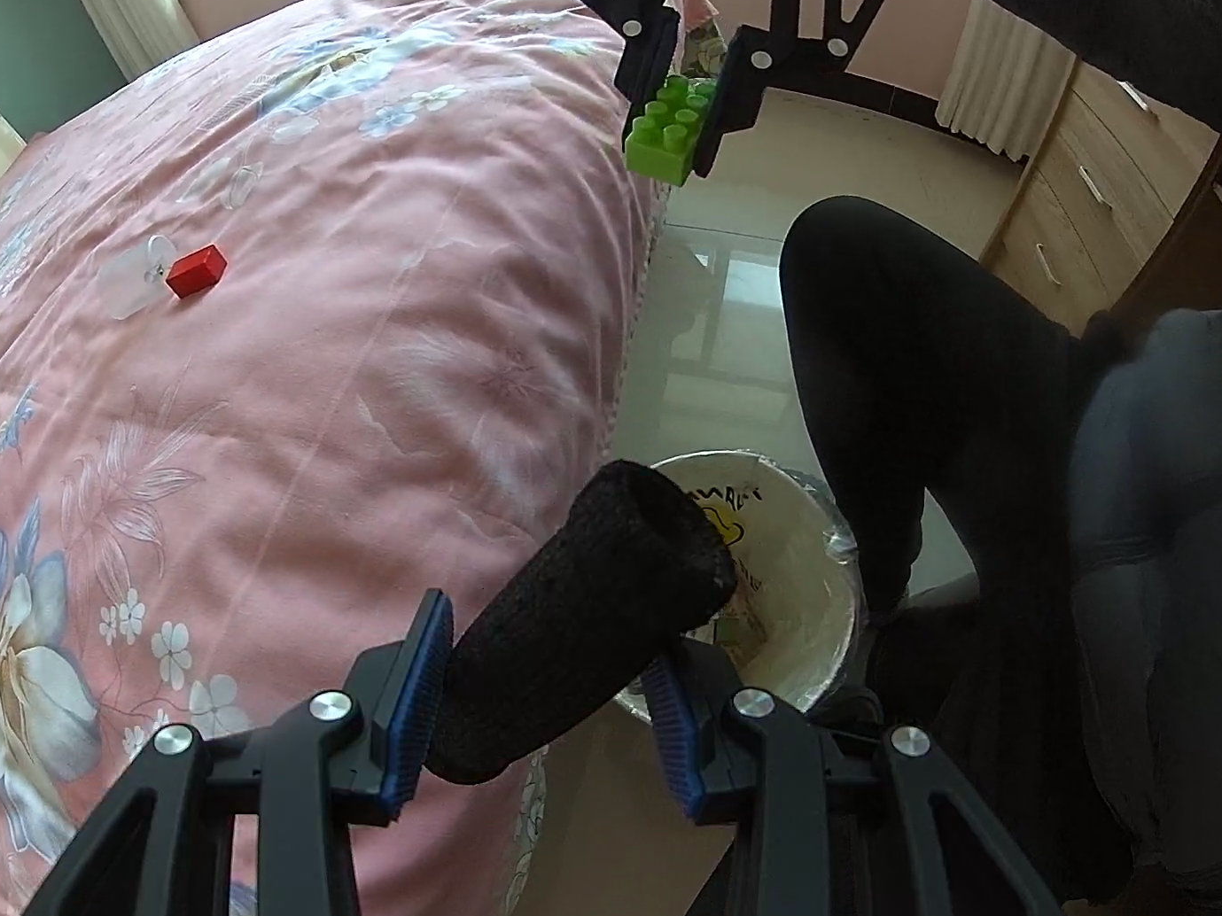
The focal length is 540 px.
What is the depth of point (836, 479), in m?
0.52
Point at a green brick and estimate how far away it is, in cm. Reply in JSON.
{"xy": [661, 142], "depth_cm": 15.3}
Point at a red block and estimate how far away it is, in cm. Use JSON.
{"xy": [193, 274], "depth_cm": 28.8}
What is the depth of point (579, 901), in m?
0.57
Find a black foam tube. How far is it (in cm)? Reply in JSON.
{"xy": [636, 570], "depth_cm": 8.3}
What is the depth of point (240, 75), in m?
0.48
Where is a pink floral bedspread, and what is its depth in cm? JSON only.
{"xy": [105, 530], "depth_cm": 22.2}
